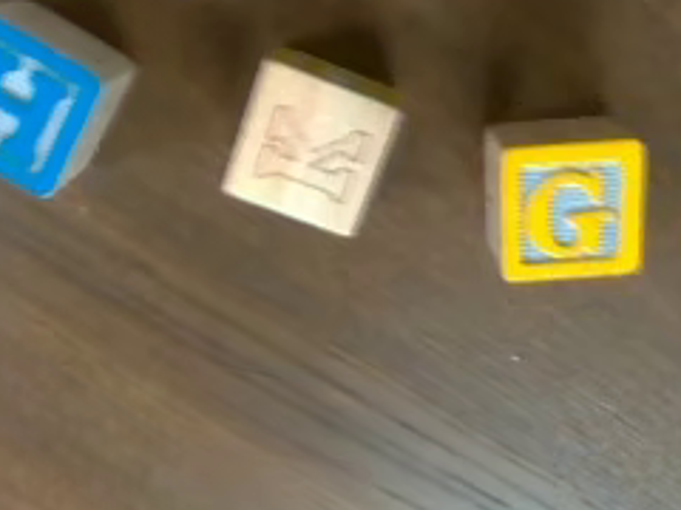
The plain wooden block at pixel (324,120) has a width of three centimetres.
